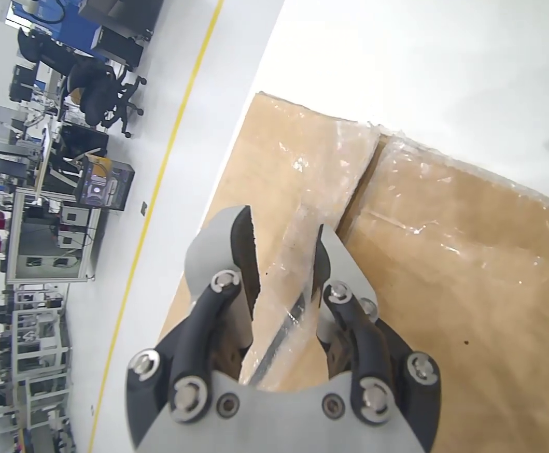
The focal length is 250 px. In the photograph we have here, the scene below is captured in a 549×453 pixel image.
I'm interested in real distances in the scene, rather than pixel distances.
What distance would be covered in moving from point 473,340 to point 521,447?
0.133 ft

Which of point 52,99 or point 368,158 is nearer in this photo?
point 368,158

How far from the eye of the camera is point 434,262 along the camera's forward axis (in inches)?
4.04

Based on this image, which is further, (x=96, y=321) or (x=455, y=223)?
(x=96, y=321)

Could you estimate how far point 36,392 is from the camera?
3376 mm

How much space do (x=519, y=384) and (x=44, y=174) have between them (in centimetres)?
318.5

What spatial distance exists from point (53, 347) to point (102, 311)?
182.0 centimetres

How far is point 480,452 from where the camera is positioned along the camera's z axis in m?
0.082

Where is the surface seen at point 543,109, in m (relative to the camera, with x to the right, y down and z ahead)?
(0.232, -0.102, 0.189)

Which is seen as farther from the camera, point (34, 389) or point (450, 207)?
point (34, 389)

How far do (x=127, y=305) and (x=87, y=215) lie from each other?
1.217 m

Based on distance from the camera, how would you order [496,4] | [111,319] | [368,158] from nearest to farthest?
[368,158] → [496,4] → [111,319]

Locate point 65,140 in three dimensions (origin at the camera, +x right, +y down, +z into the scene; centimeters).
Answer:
(-248.0, -102.4, 288.6)

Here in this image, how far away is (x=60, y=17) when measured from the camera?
2.511 m

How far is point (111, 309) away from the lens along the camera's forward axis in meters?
2.538

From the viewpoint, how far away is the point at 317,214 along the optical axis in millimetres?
139

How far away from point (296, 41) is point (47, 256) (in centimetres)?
353.9

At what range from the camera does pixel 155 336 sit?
1.840 meters

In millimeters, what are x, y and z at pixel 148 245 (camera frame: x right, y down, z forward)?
(-1063, 163, 2088)

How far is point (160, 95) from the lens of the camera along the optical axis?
88.93 inches

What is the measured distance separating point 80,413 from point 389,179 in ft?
15.497

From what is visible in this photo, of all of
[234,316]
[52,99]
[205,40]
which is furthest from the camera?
[52,99]

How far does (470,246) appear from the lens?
0.312ft
